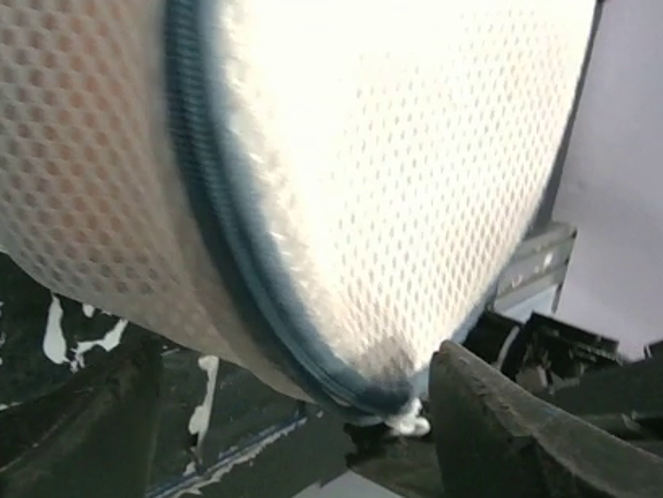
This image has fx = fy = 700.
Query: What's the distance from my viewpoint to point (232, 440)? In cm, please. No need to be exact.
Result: 36 cm.
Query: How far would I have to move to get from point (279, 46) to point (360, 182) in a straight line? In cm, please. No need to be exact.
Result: 3 cm.
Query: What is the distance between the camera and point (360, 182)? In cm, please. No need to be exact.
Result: 13 cm.
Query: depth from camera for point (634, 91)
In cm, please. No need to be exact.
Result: 66 cm.
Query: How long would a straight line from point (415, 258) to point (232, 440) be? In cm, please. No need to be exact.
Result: 24 cm.
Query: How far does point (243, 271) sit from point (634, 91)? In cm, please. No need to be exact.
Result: 64 cm.
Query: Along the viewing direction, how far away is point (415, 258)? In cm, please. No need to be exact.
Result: 15 cm.
